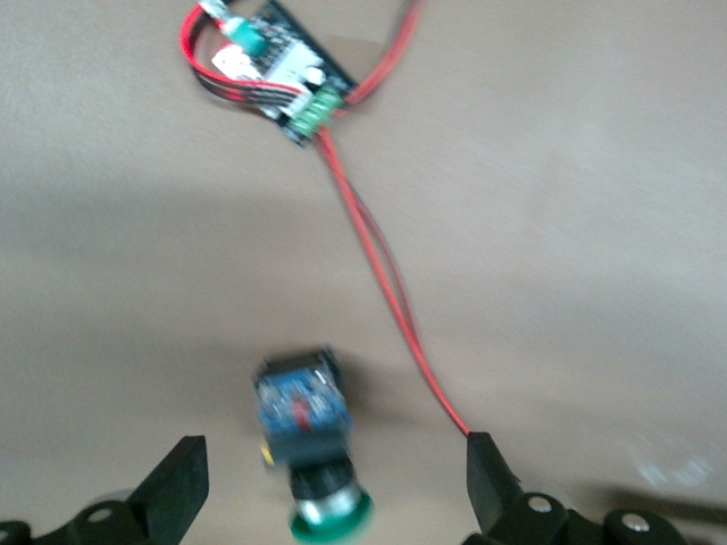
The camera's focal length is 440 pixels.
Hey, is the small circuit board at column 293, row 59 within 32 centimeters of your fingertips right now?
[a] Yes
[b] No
[a]
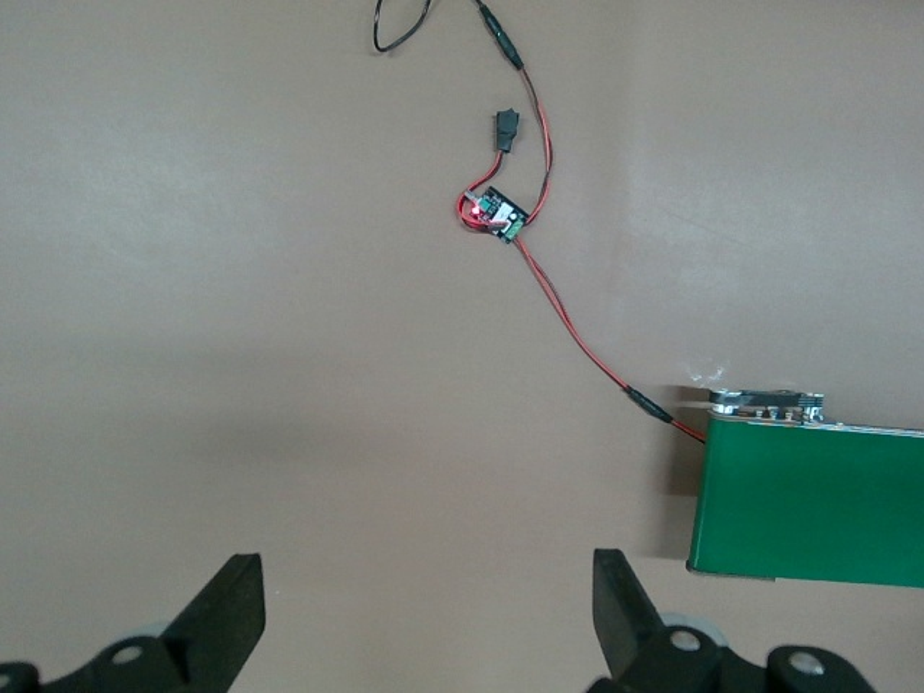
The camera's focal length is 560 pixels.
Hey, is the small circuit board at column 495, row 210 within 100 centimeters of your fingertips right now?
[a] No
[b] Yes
[b]
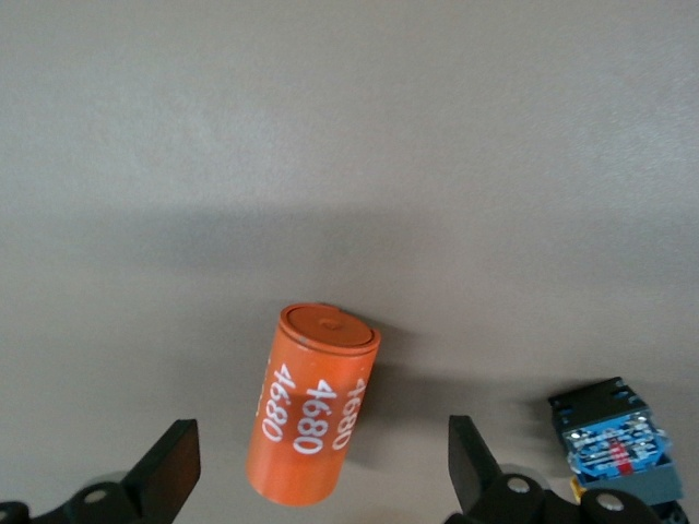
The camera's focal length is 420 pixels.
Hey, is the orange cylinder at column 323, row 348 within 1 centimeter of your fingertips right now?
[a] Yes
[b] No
[b]
